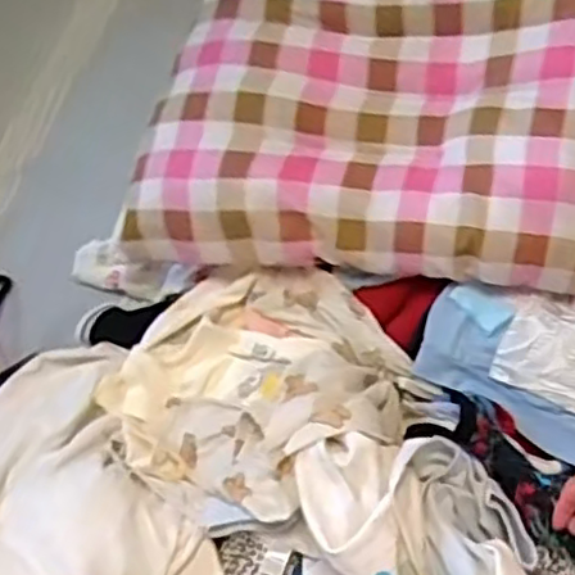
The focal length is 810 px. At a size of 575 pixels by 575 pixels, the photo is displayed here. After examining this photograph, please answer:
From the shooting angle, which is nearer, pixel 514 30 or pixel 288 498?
pixel 288 498

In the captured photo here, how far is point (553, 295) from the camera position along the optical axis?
0.758 metres

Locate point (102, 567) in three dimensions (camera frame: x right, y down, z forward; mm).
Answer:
(-144, 227, 684)

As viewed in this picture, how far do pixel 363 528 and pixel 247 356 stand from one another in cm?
27.3

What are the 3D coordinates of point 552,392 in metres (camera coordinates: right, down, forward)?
(0.252, 0.100, 0.735)

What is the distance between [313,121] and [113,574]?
454 millimetres

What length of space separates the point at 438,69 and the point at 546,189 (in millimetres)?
177

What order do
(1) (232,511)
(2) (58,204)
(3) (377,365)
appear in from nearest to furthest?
(1) (232,511), (3) (377,365), (2) (58,204)

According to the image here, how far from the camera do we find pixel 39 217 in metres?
1.034

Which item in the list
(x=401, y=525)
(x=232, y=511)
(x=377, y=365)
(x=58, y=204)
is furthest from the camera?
(x=58, y=204)

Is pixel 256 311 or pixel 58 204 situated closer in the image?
pixel 256 311

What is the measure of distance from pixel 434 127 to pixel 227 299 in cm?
27.7

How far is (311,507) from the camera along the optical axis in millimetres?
645

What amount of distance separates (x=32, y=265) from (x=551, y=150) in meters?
0.603

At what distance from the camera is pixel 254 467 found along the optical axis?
715mm

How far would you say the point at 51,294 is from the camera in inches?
37.96

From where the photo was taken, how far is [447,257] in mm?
757

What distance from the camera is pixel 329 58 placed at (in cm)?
82.5

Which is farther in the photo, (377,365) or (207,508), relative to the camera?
(377,365)

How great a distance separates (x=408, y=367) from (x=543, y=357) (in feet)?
0.454

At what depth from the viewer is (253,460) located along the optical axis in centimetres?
72.3

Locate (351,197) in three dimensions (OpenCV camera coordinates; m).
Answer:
(0.065, -0.088, 0.796)

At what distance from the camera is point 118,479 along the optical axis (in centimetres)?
72.7
